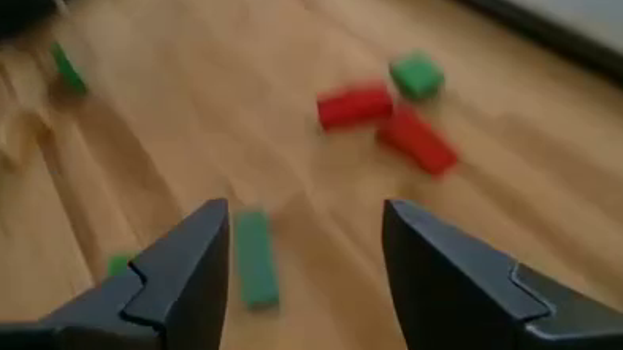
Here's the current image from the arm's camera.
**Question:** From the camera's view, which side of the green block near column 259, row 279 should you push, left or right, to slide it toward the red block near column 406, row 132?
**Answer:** left

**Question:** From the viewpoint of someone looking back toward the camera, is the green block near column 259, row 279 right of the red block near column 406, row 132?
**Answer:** yes

